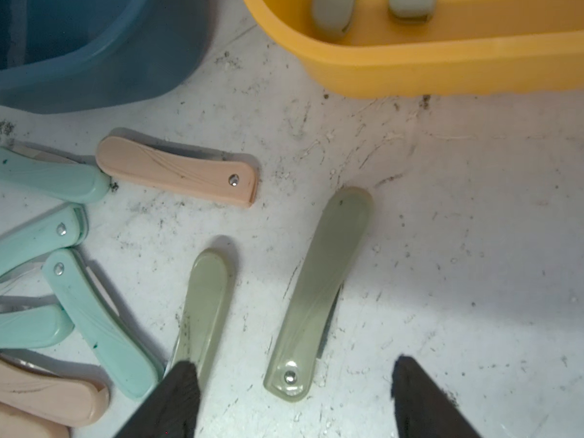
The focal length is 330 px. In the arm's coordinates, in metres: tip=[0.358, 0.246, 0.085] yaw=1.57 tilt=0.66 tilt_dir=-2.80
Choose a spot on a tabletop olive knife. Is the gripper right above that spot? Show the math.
Tabletop olive knife: at (318, 290)
Spot straight below the gripper: (326, 328)
Gap right in the picture ≈ -0.003 m
Gap up in the picture ≈ 0.016 m
Picture right, in the arm's axes = (cos(yaw), sin(yaw)) = (cos(1.57), sin(1.57)) = (0.001, 1.000)
Picture up, in the arm's axes = (-sin(yaw), cos(yaw)) = (-1.000, 0.001)
Move = gap right × picture right + gap up × picture up = -0.003 × (0.001, 1.000) + 0.016 × (-1.000, 0.001) = (-0.016, -0.003) m
Target = tip + move = (0.358, 0.246) + (-0.016, -0.003) = (0.342, 0.243) m
Length of the move = √((-0.016)² + (-0.003)²) = 0.016 m
Lined up (within 0.02 m)? 0.016 < 0.02, so yes
